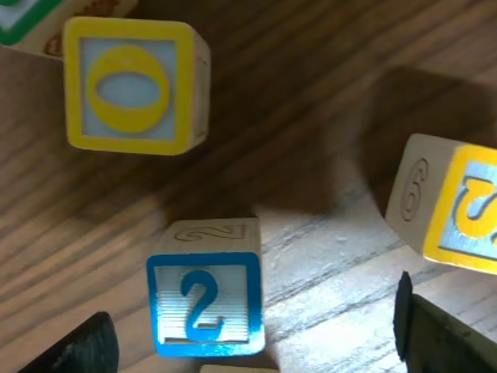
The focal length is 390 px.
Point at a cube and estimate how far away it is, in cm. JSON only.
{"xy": [204, 263], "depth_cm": 9.9}
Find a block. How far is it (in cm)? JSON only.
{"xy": [480, 197], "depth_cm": 9.3}
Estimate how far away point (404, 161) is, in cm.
11.9
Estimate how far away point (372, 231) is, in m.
0.127
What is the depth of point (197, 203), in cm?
12.7
